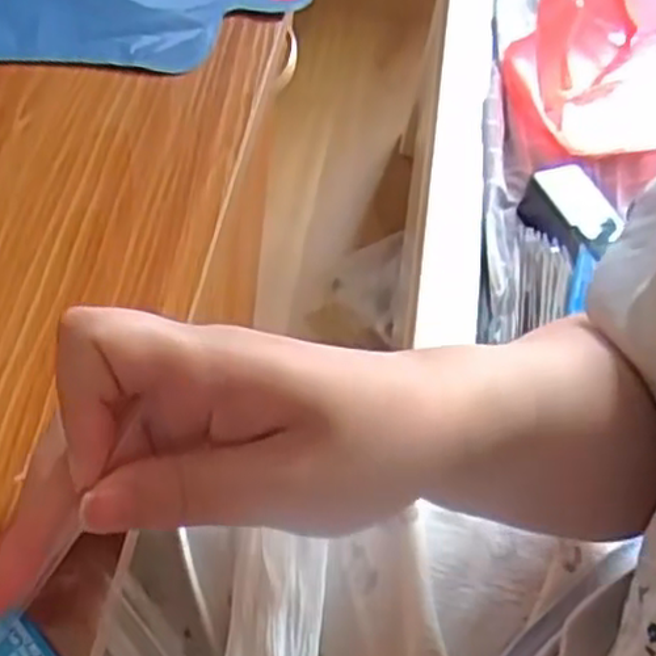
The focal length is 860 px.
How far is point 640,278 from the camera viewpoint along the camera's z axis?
15.31 inches

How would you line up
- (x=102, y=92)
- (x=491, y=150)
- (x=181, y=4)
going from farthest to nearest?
(x=491, y=150) → (x=181, y=4) → (x=102, y=92)

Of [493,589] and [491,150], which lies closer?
[493,589]

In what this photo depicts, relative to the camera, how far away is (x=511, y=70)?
994 mm

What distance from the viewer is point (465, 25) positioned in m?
1.34

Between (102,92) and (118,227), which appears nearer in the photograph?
(118,227)

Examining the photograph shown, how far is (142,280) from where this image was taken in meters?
0.33

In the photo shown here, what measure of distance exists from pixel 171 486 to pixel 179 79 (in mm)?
239

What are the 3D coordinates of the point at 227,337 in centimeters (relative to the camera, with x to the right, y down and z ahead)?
(-2.9, 0.3, 24.0)

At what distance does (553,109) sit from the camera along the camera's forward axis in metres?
0.92

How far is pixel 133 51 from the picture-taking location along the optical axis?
0.41 m

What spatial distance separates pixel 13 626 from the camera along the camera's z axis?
23.0 cm

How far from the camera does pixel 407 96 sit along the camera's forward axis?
1.60 metres

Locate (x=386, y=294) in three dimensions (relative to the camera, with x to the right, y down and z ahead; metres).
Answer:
(0.078, -0.046, 1.242)

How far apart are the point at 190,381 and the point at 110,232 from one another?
0.14 metres

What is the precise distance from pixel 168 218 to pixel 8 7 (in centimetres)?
16.1

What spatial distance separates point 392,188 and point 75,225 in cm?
126.9

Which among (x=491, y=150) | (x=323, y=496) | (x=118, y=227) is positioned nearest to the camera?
(x=323, y=496)

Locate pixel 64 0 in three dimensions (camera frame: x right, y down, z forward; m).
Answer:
(-0.133, -0.166, 0.426)

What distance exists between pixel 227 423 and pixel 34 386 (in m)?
0.10

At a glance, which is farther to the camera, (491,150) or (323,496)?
(491,150)

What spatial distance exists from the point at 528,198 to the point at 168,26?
0.53 meters

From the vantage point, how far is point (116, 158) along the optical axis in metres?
0.37
